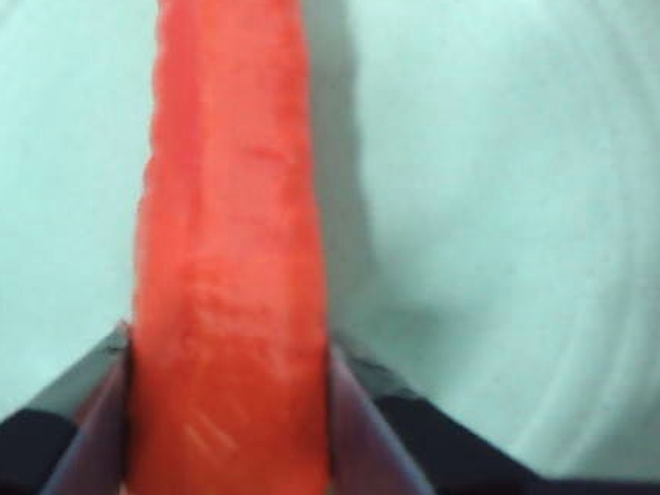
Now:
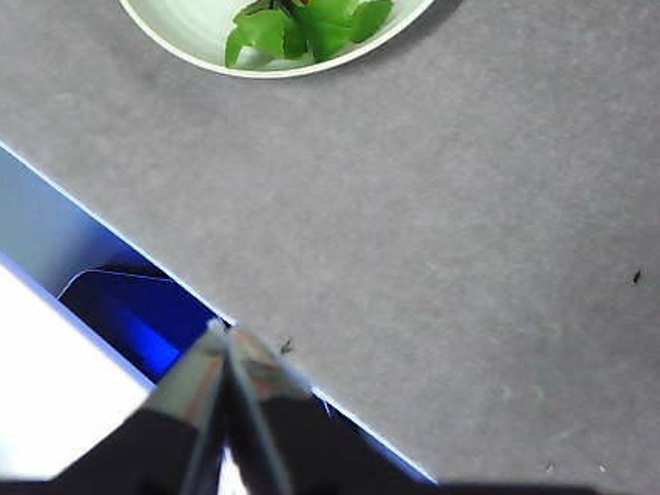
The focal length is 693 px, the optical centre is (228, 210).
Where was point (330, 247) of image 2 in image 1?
out of view
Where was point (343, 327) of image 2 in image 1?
out of view
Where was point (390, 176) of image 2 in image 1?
out of view
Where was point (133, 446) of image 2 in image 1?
on the gripper
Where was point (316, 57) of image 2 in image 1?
out of view
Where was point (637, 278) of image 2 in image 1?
out of view
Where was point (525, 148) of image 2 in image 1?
out of view
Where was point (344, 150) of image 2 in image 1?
out of view
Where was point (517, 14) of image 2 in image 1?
out of view
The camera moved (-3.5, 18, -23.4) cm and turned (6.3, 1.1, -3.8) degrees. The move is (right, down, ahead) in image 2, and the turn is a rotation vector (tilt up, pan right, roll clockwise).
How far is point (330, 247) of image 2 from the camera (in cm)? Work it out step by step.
Same point in image 1: out of view, so can't triangulate
Depth ≈ 34.6 cm
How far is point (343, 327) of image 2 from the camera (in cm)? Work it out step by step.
Same point in image 1: out of view, so can't triangulate
Depth ≈ 33.7 cm
